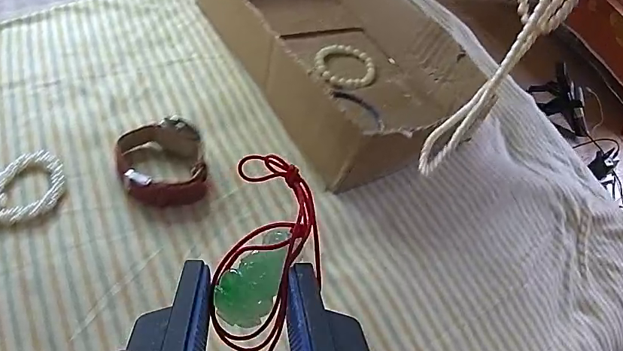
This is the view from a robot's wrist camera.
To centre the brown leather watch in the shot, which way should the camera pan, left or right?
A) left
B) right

A) left

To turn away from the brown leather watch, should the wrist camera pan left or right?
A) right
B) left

A) right

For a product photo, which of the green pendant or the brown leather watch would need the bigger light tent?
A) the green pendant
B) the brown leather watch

B) the brown leather watch

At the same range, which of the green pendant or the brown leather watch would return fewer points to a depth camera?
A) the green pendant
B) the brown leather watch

A) the green pendant

